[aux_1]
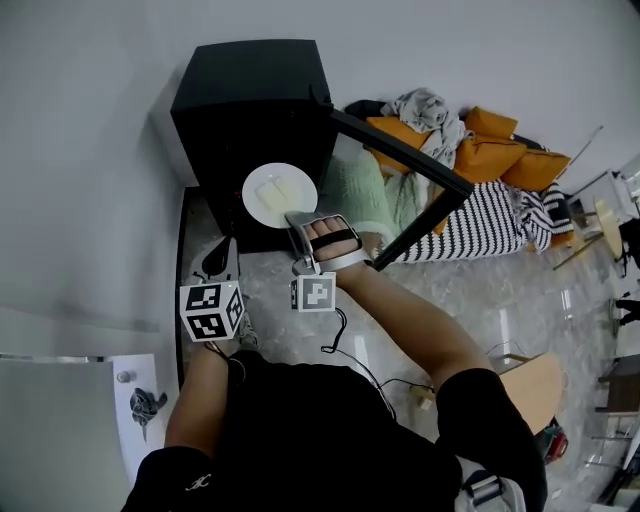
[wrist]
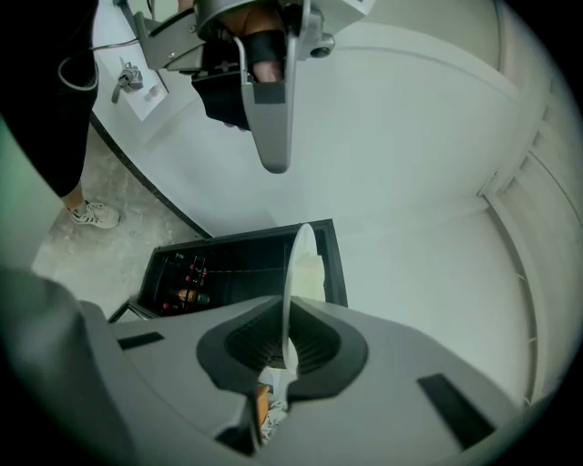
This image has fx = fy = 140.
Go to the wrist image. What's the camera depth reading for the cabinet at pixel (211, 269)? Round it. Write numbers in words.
seventy-six centimetres
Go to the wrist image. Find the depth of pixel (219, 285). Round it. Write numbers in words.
seventy-two centimetres
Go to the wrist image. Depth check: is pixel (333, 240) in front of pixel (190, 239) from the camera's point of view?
yep
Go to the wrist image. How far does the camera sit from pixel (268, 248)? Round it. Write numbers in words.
fifty-two centimetres
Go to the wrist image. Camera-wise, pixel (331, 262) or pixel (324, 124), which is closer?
pixel (331, 262)
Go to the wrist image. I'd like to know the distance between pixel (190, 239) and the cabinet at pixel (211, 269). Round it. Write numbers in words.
forty-one centimetres
